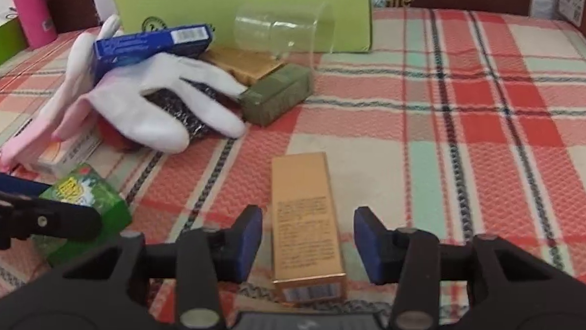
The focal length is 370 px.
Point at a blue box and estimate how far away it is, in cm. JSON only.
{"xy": [189, 41], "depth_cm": 30.4}
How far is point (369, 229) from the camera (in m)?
0.111
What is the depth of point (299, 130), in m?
0.262
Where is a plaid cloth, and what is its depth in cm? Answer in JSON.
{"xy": [470, 124], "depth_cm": 25.0}
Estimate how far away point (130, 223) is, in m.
0.198
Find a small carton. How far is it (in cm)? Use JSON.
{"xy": [309, 271], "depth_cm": 14.3}
